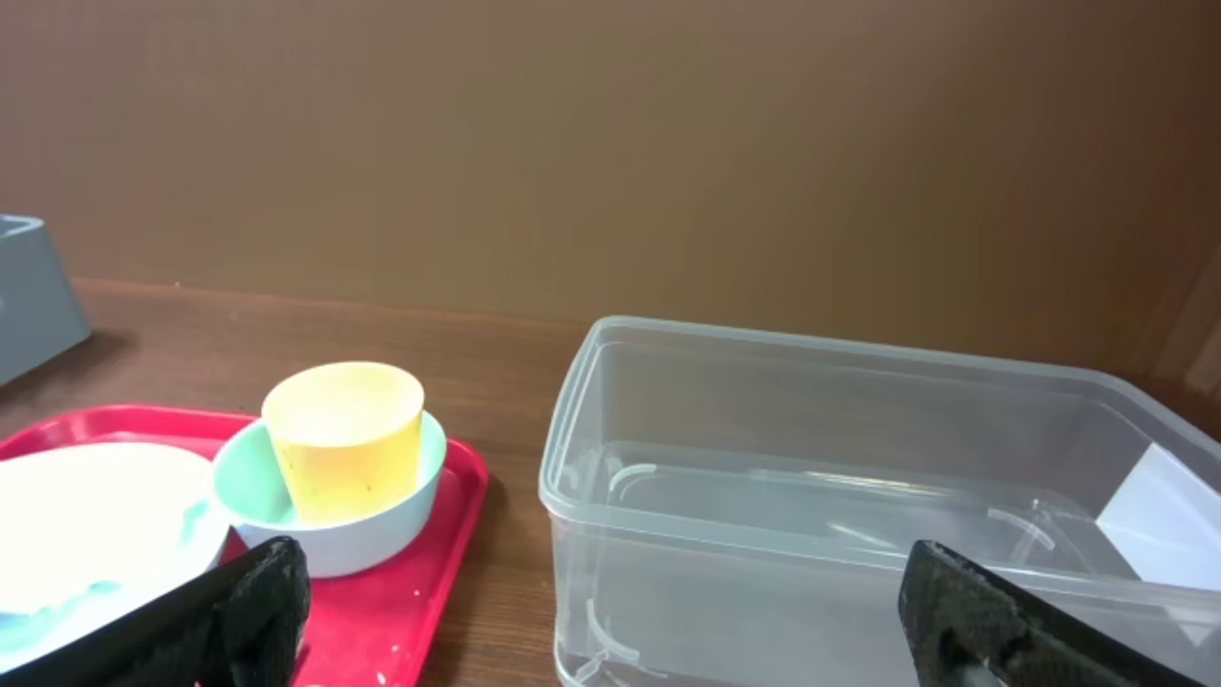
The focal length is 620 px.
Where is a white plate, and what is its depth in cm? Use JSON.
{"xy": [111, 523], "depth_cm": 33.8}
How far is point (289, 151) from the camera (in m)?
0.576
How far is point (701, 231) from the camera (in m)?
0.583
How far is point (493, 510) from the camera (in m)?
0.375
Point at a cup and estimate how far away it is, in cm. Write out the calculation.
Position in the image: (340, 411)
Endpoints: (279, 461), (421, 414)
Apparent size = √((421 - 279)² + (461 - 414)²) = 150 px
True size ≈ 7.2 cm
Depth = focal length · true size / apparent size = 620 · 7.2 / 150 = 29.8 cm
